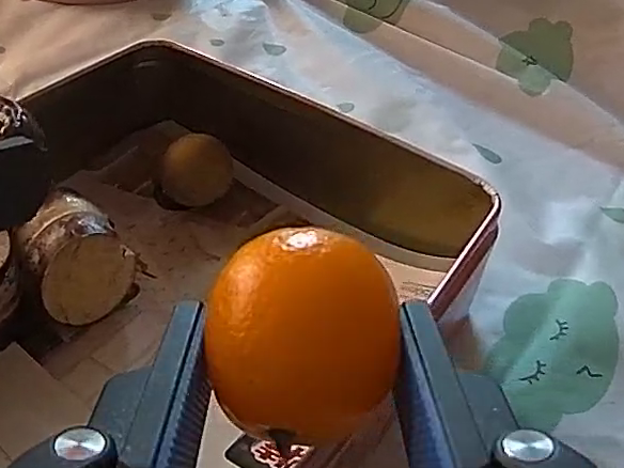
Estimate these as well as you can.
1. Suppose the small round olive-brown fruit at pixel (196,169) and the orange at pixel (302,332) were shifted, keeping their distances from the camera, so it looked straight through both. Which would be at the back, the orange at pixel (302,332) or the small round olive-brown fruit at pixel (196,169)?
the small round olive-brown fruit
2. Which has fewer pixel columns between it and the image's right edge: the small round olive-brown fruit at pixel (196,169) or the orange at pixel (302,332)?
the orange
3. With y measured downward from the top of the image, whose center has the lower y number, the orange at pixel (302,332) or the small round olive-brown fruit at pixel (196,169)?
the small round olive-brown fruit
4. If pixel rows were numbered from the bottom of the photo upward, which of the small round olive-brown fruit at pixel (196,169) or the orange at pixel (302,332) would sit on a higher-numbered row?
the small round olive-brown fruit
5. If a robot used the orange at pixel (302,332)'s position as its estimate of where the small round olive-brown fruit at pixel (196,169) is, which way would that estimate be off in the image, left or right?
right
